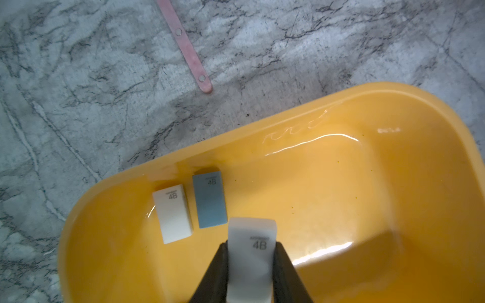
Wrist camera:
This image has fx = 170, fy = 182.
narrower than 39 mm, the blue eraser @ 210,201? Answer in JSON.
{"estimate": true}
What distance is the pink handle @ 188,49 from the camera at, in mm? Answer in JSON.
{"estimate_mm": 150}
How far from the camera would you say the white eraser @ 249,261 is, in mm? Answer in JSON.
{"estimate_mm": 78}
